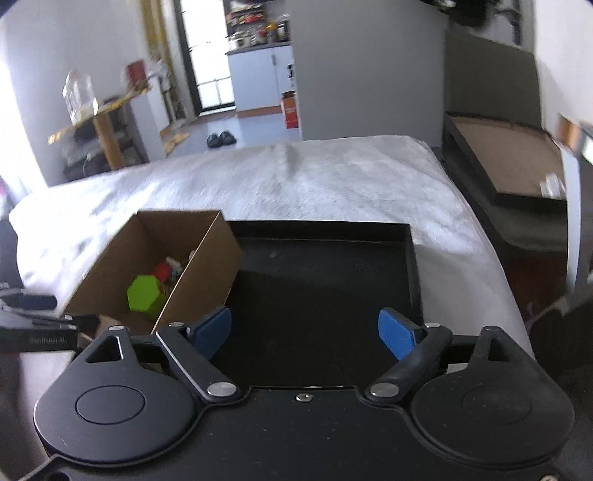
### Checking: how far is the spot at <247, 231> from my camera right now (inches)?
I'd estimate 16.3 inches.

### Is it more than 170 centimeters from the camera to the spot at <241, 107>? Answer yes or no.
yes

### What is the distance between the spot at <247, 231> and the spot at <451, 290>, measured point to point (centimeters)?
About 30.1 centimeters apart.

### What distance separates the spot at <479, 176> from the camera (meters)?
Maybe 0.490 meters.

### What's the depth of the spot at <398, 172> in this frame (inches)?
About 20.8 inches.

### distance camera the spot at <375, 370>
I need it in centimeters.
Roughly 25.0 centimeters.

